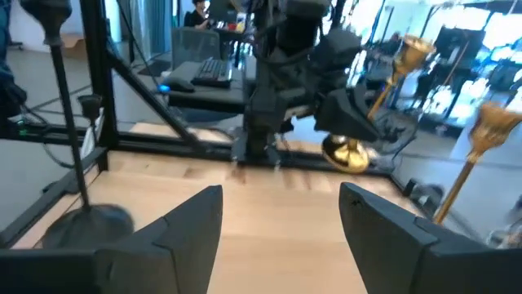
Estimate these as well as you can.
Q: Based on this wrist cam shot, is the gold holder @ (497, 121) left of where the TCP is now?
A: nope
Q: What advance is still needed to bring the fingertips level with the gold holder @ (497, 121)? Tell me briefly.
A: The approach-axis offset between the TCP and the gold holder @ (497, 121) is 9.5 centimetres.
